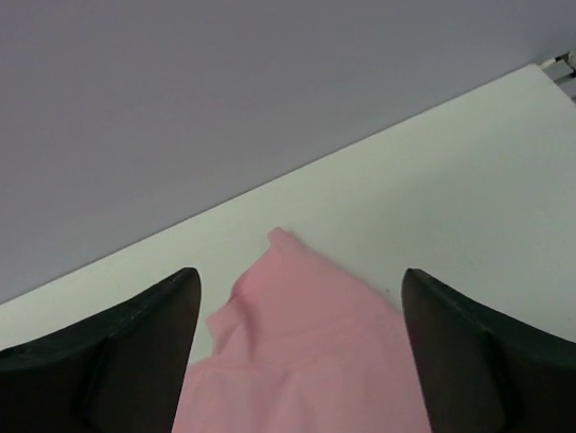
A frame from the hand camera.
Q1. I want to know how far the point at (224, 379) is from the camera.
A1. 39 cm

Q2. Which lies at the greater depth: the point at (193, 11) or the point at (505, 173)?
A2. the point at (505, 173)

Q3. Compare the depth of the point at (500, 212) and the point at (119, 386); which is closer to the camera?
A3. the point at (119, 386)

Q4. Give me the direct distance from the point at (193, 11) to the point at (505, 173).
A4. 32 cm

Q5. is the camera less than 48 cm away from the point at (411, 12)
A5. yes

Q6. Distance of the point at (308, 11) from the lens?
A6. 32 cm

